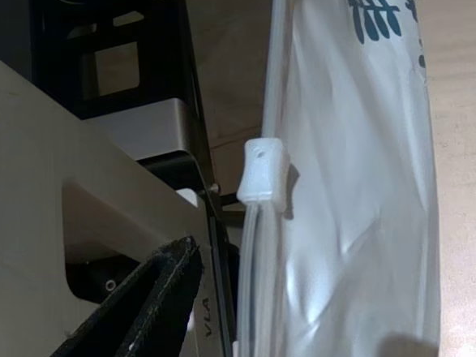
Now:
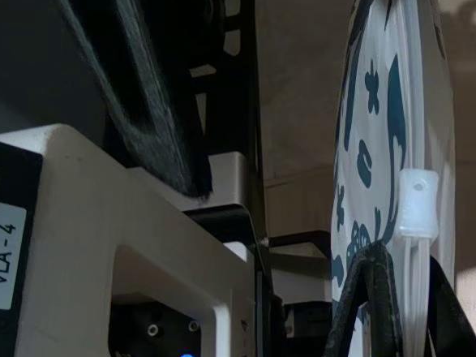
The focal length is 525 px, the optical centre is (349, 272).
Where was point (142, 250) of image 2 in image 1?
[89, 188]
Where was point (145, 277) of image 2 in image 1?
[96, 219]
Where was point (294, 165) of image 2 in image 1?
[238, 122]
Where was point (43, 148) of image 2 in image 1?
out of view
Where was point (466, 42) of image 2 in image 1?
out of view
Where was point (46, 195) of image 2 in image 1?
out of view
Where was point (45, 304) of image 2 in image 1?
out of view
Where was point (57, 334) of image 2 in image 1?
[13, 265]
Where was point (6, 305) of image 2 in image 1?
out of view
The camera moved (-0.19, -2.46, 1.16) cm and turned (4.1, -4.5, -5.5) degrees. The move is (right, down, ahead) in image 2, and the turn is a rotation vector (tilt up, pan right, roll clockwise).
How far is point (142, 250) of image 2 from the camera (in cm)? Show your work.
Same point in image 1: (89, 188)
Lens distortion: small
Without the rotation = (89, 188) rotated by (-4.1, 4.5, 5.5) degrees = (148, 207)
Shift in y = 207 - 250 = -43 px
Pixels from centre = 207 - 272 = -65 px
Depth = (focal length · move down - pixels from centre · move ahead) / shift = (525 · (-2.46) - (-65) · 1.16) / (-43) = (-1291.5 - (-75.4)) / (-43) = -1216.1 / (-43) = 28.3 cm
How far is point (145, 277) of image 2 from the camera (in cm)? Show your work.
Same point in image 1: (96, 219)
Lens distortion: small
Without the rotation = (96, 219) rotated by (-4.1, 4.5, 5.5) degrees = (151, 237)
Shift in y = 237 - 277 = -40 px
Pixels from centre = 237 - 272 = -35 px
Depth = (focal length · move down - pixels from centre · move ahead) / shift = (525 · (-2.46) - (-35) · 1.16) / (-40) = (-1291.5 - (-40.6)) / (-40) = -1250.9 / (-40) = 31.3 cm
